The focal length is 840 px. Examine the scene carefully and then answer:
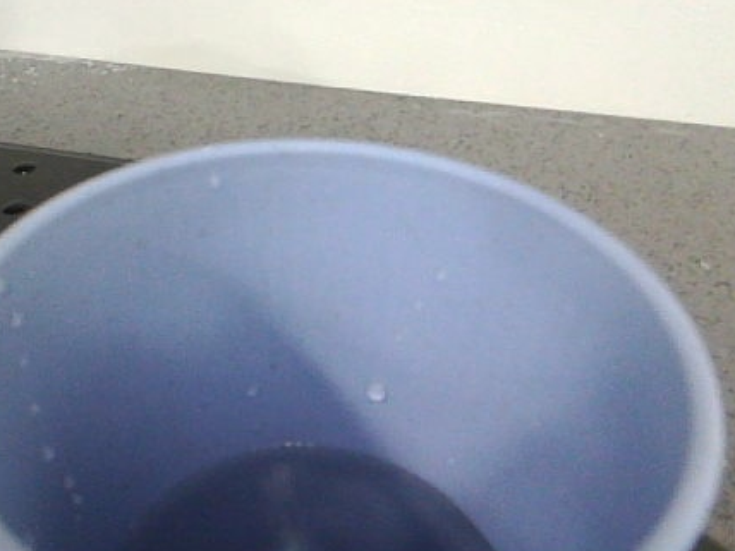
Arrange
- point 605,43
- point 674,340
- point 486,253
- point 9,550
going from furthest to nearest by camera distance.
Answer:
point 605,43 → point 486,253 → point 674,340 → point 9,550

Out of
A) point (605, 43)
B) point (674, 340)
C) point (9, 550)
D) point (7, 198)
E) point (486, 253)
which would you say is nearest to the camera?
point (9, 550)

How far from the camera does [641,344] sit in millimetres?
96

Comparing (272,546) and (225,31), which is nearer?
(272,546)

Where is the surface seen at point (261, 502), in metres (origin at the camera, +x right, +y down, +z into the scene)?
(-0.017, 0.036, 0.131)

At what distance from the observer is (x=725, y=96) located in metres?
0.385

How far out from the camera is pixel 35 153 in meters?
0.332

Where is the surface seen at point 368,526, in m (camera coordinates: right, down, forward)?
(0.000, 0.039, 0.128)

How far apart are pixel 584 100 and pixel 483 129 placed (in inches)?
2.08

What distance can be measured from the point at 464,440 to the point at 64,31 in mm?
369

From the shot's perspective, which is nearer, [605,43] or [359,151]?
[359,151]

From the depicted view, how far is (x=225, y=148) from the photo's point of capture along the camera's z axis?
0.111m

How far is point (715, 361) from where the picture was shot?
0.266 m

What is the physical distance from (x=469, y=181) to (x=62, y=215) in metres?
0.051

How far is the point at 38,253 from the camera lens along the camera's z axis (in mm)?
99

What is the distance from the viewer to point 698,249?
314 mm

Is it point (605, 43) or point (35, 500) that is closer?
point (35, 500)

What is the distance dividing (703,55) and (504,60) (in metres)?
0.083

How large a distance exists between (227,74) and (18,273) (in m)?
0.336

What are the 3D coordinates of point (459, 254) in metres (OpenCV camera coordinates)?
(0.012, -0.003, 0.114)

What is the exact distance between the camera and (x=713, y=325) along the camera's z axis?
28.0cm

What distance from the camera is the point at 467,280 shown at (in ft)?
0.378

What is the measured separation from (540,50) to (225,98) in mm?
144
